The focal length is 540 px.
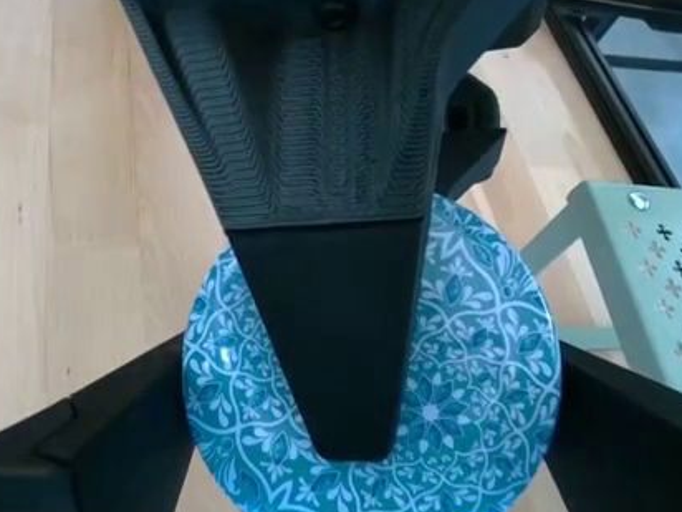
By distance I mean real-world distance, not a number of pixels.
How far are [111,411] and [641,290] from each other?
0.609ft

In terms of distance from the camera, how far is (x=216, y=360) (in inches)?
3.57

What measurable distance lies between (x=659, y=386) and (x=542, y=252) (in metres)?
0.163

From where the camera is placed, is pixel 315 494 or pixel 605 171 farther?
pixel 605 171

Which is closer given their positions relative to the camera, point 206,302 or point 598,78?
point 206,302

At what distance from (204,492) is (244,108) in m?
0.225

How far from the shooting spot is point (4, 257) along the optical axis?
265mm

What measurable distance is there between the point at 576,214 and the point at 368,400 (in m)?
0.172

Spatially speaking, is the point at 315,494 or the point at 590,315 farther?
the point at 590,315

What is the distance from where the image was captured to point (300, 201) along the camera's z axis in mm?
65

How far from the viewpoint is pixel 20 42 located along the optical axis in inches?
13.10

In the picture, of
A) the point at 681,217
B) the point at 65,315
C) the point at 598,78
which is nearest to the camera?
the point at 681,217

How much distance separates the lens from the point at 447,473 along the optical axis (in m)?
0.084

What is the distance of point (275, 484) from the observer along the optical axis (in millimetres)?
85

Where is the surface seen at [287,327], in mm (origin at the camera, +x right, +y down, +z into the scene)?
(-7, 10, 73)

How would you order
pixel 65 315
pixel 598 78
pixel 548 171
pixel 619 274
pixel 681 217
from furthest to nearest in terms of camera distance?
pixel 598 78 → pixel 548 171 → pixel 65 315 → pixel 681 217 → pixel 619 274

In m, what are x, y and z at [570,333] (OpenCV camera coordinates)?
(0.147, 0.050, 0.349)

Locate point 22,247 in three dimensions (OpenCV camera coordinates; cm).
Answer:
(-16.5, -0.4, 27.0)

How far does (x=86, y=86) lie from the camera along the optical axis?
13.07 inches

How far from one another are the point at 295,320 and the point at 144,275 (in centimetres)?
23.2

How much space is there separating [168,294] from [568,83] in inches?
15.81

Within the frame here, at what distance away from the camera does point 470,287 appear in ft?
0.286

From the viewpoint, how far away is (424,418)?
0.085m
